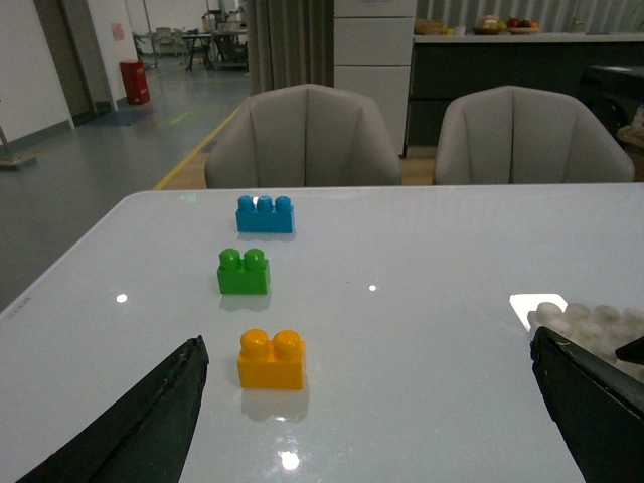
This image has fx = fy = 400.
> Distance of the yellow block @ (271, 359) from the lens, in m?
0.39
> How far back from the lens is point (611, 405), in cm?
7
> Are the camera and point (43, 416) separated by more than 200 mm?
yes
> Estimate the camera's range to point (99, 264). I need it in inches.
25
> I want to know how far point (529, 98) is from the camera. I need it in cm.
101
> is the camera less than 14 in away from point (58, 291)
no
